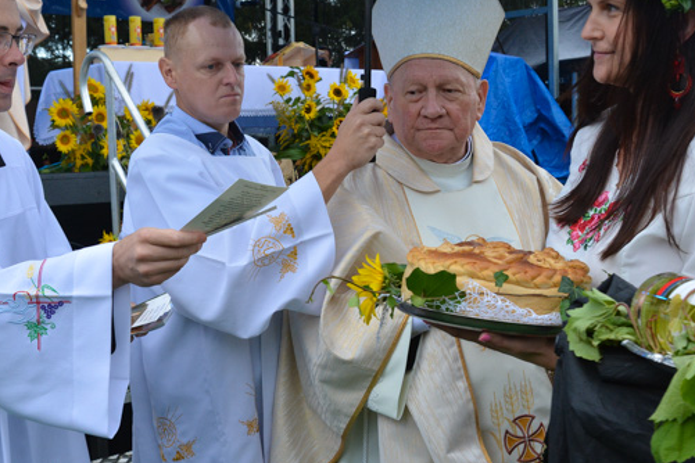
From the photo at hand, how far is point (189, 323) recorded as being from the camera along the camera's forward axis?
284cm

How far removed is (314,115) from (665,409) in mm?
3469

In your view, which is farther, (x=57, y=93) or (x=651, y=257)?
(x=57, y=93)

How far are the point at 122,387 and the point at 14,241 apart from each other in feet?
1.62

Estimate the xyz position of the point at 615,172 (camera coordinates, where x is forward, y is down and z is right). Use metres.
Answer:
(2.27, -0.14, 0.65)

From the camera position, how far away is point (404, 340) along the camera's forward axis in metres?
2.64

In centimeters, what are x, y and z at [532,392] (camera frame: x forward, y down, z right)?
(265, 45, 52)

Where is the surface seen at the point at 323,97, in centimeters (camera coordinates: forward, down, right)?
(512, -74, -13)

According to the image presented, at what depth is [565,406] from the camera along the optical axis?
1.78 meters

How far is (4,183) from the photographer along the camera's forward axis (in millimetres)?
2421

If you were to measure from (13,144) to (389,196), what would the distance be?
44.3 inches

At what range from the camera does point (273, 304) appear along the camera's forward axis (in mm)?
2633

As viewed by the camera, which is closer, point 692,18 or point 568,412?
point 568,412

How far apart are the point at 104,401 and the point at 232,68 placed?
121cm

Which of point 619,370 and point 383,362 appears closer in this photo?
point 619,370

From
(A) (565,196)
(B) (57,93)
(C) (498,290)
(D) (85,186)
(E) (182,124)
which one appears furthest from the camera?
(B) (57,93)

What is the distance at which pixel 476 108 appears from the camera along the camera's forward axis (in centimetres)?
307

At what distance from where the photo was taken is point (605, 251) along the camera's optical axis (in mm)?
2139

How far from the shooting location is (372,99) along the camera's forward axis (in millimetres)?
2772

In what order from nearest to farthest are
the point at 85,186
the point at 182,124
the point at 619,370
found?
the point at 619,370, the point at 182,124, the point at 85,186

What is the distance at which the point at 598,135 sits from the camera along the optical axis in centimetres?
238

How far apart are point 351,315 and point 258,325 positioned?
28 cm

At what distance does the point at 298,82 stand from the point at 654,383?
410 cm
